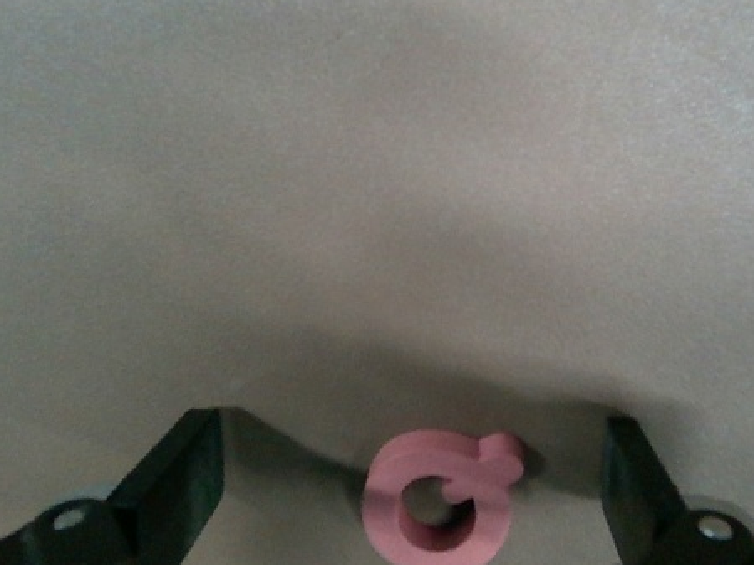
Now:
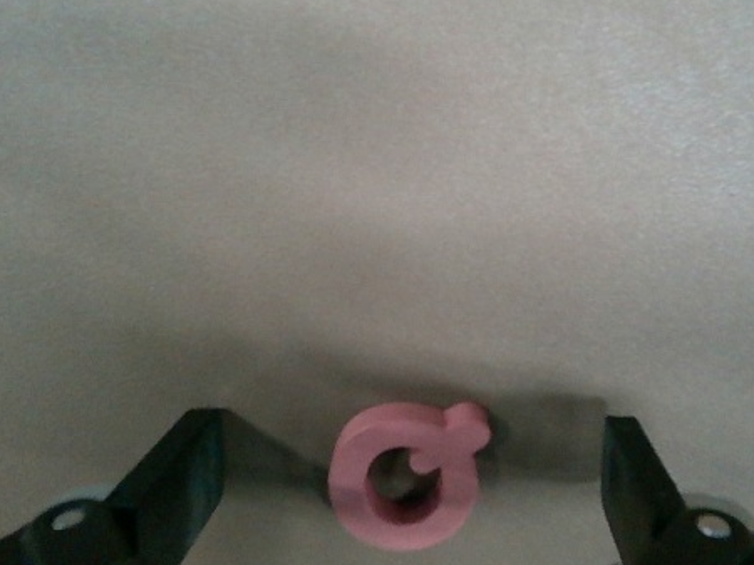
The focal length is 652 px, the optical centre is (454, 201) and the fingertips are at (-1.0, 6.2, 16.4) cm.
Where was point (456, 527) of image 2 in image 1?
[487, 558]
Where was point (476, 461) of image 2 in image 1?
[509, 491]
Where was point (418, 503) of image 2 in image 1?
[450, 531]
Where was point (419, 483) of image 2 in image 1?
[452, 512]
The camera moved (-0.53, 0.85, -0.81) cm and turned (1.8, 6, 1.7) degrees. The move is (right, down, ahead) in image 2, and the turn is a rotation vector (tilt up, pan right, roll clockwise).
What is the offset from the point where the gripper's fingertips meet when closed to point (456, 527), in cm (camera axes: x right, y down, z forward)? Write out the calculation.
In image 1: (487, 558)
Lens distortion: small
With the camera's turn undone = (487, 558) rotated by (-1.8, -6, -1.7) degrees = (430, 585)
Disparity in y = 585 - 527 = 58 px
Pixels from centre = 585 - 201 = 384 px
Depth = (focal length * move down - pixels from centre * move ahead) / disparity = (652 * 0.85 - 384 * (-0.81)) / 58 = (554.2 - (-311.04)) / 58 = 865.24 / 58 = 14.9 cm
Right of the camera = (x - centre x) * depth / focal length = (456 - 454) * 14.9 / 652 = 0.0 cm
Down from the camera = (y - centre y) * depth / focal length = (527 - 201) * 14.9 / 652 = 7.5 cm
Offset = (right, down, depth) - fingertips = (0.0, 7.5, 14.9) - (-1.0, 6.2, 16.4) = (1.0, 1.3, -1.5) cm
Between the fingers? maybe
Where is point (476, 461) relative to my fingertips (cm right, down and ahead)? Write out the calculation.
In image 1: (509, 491)
Lens distortion: small
With the camera's turn undone = (509, 491) rotated by (-1.8, -6, -1.7) degrees = (450, 514)
Disparity in y = 514 - 461 = 53 px
Pixels from centre = 514 - 201 = 313 px
Depth = (focal length * move down - pixels from centre * move ahead) / disparity = (652 * 0.85 - 313 * (-0.81)) / 53 = (554.2 - (-253.53)) / 53 = 807.73 / 53 = 15.2 cm
Right of the camera = (x - centre x) * depth / focal length = (476 - 454) * 15.2 / 652 = 0.5 cm
Down from the camera = (y - centre y) * depth / focal length = (461 - 201) * 15.2 / 652 = 6.1 cm
Offset = (right, down, depth) - fingertips = (0.5, 6.1, 15.2) - (-1.0, 6.2, 16.4) = (1.5, -0.1, -1.2) cm
Between the fingers? yes
